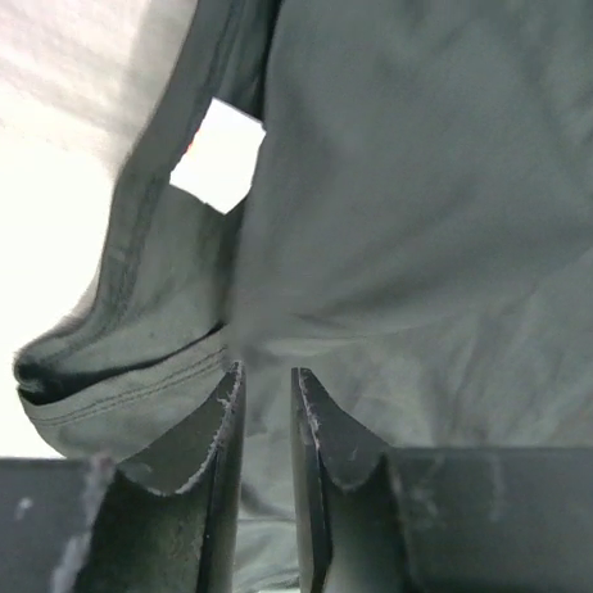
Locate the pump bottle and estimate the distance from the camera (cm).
This image doesn't seem to have a pump bottle in it.
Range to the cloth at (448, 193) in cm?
19.3 centimeters.
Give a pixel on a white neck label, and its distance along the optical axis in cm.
(220, 157), 15.6 centimeters
